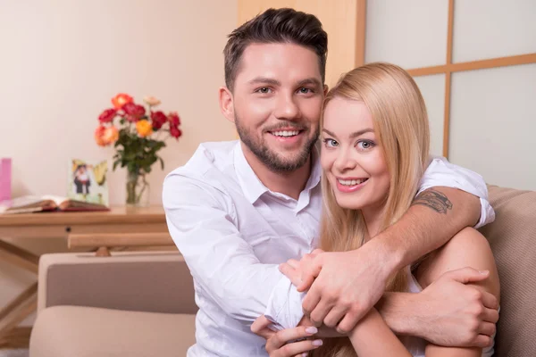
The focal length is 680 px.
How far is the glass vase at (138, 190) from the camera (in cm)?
366.0
